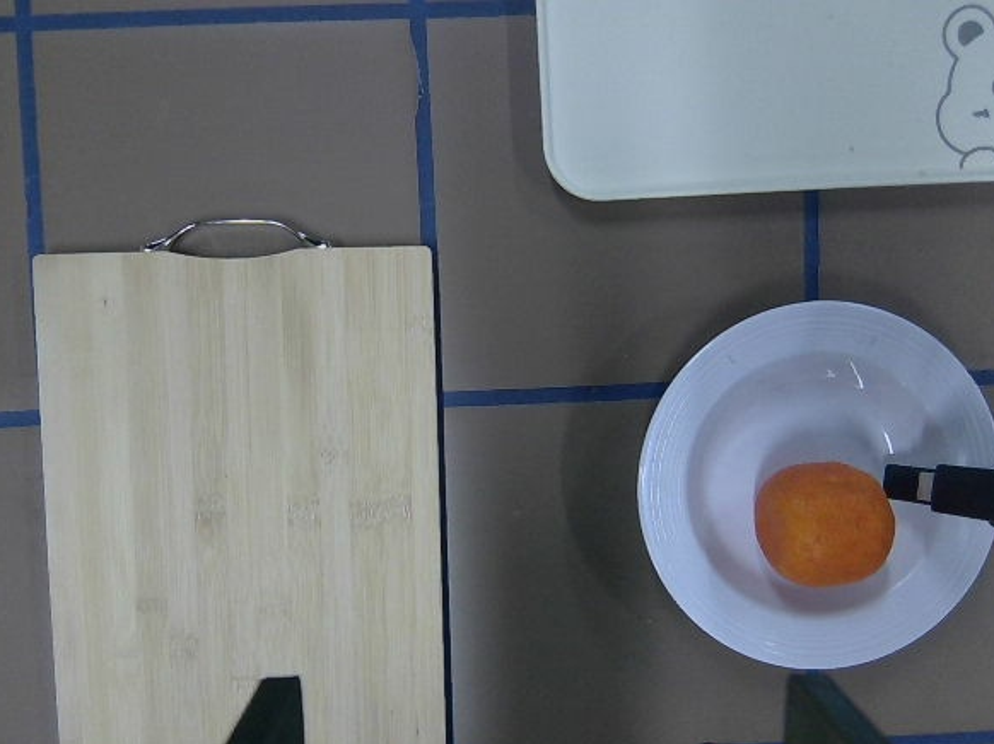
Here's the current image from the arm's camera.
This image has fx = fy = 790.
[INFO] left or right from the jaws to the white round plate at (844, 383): right
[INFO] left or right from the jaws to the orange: right
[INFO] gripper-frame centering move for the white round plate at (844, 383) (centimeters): 21.5 to the right; 4.1 up
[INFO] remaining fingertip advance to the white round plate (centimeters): 33.2
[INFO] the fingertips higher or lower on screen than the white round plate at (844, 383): lower
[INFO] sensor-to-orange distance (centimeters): 43.9
